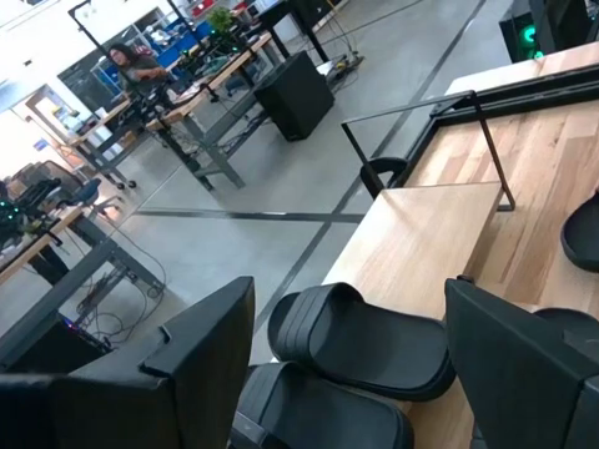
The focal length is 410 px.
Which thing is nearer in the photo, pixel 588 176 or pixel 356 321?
pixel 356 321

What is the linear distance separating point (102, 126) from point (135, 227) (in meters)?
1.22

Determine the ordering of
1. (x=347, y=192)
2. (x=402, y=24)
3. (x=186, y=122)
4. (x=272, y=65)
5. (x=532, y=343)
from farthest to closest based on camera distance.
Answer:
(x=402, y=24)
(x=272, y=65)
(x=186, y=122)
(x=347, y=192)
(x=532, y=343)

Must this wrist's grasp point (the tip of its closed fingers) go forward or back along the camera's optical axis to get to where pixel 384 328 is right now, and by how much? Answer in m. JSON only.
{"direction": "forward", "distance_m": 0.302}

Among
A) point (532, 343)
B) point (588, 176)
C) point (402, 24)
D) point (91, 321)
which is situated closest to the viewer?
point (532, 343)

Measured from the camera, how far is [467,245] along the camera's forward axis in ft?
1.54

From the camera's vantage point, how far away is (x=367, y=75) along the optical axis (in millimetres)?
4093

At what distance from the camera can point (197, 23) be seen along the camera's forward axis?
407.4 centimetres

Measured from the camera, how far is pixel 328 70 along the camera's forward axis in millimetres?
4439

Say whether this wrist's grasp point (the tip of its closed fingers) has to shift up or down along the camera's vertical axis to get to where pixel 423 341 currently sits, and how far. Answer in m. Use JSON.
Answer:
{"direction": "down", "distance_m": 0.090}

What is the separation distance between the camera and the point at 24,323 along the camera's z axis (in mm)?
2509

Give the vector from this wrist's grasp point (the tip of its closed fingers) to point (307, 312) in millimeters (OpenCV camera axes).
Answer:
(-6, 79, 345)

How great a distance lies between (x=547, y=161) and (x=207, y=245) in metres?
2.99

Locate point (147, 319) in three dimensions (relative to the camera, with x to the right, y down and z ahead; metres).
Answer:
(-1.087, 0.687, 2.947)

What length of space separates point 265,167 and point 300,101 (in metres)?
0.69

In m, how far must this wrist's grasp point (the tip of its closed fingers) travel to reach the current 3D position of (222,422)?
0.05

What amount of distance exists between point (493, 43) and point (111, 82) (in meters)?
4.11

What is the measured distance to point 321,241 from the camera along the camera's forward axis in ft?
7.92

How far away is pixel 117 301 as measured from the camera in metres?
3.22

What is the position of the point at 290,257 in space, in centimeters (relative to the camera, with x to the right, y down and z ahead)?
(-5.5, 20.3, 248.8)

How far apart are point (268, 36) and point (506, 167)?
353.2 cm

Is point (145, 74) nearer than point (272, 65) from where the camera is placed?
Yes

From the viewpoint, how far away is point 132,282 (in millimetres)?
3147

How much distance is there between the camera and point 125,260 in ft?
9.88

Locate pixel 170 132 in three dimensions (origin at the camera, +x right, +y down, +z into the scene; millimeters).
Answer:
(-1193, -849, 3809)

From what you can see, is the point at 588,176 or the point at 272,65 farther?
the point at 272,65

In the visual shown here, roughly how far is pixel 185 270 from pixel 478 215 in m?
2.95
